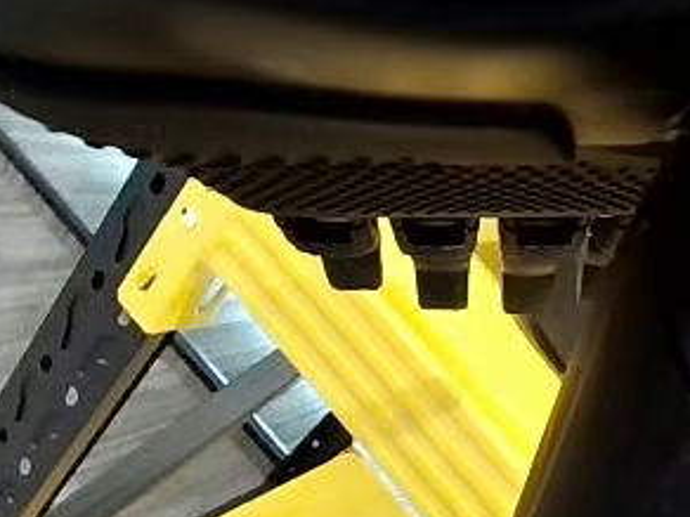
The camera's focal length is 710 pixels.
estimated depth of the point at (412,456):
28 centimeters.
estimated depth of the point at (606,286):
7 centimeters.
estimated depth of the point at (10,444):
40 centimeters.
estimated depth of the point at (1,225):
104 centimeters.
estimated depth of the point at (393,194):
9 centimeters.
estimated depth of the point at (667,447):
6 centimeters.
